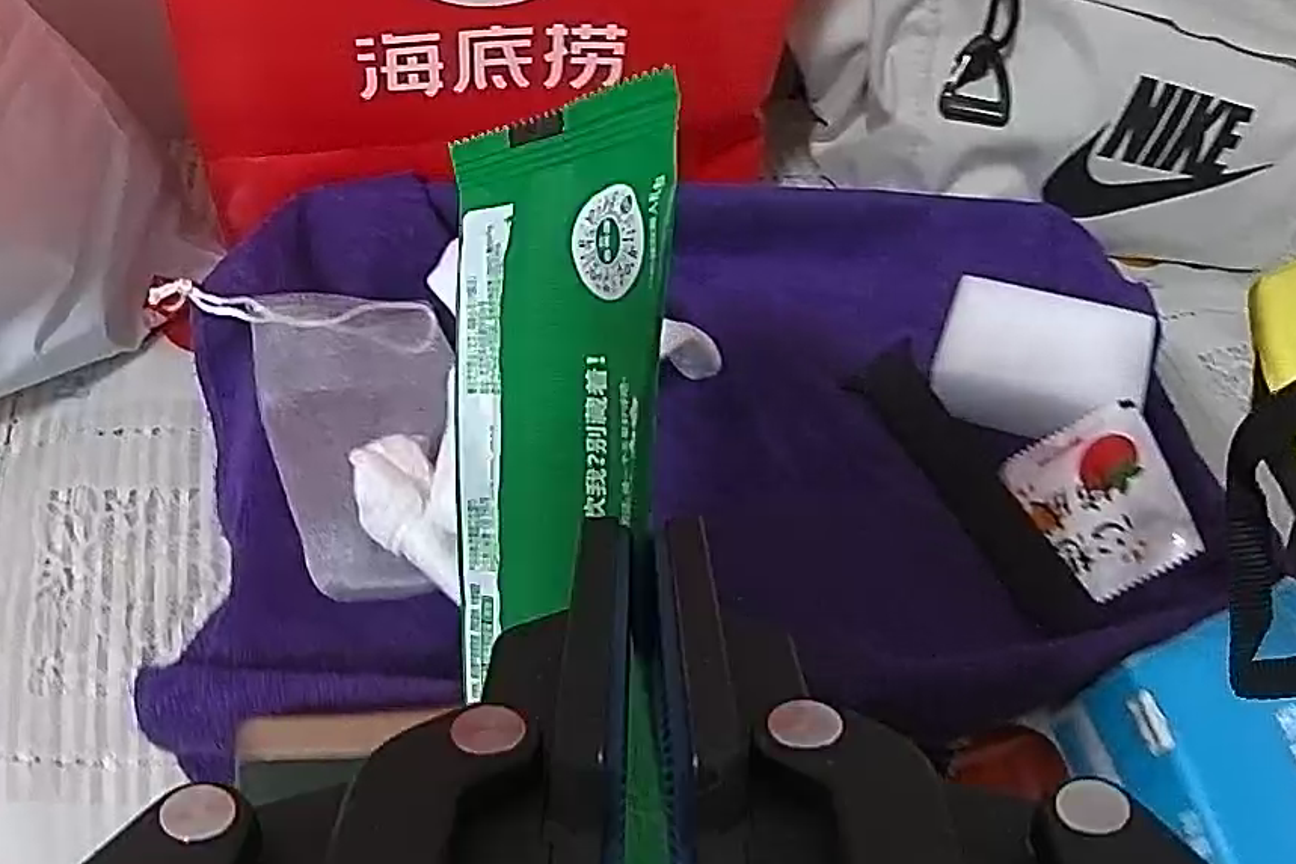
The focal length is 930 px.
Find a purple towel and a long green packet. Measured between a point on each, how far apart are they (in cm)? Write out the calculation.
Purple towel: pixel (838, 543), depth ≈ 29.9 cm
Long green packet: pixel (569, 196), depth ≈ 12.7 cm
Gap across the image ≈ 12.1 cm
Depth gap = 29.9 − 12.7 = 17.2 cm
Distance = √(gap across the image² + depth gap²) = √(12.1² + 17.2²) = 21.0 cm
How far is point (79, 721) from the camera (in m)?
0.224
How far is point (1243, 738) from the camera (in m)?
0.201
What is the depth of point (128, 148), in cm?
30.6
